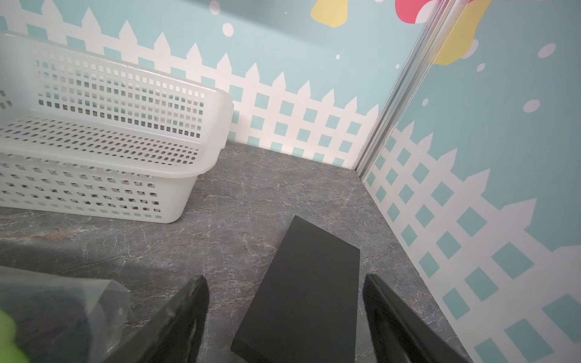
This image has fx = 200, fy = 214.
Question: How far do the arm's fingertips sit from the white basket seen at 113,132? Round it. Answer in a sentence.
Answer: From the fingertips, the distance to the white basket seen at 113,132 comes to 41 centimeters.

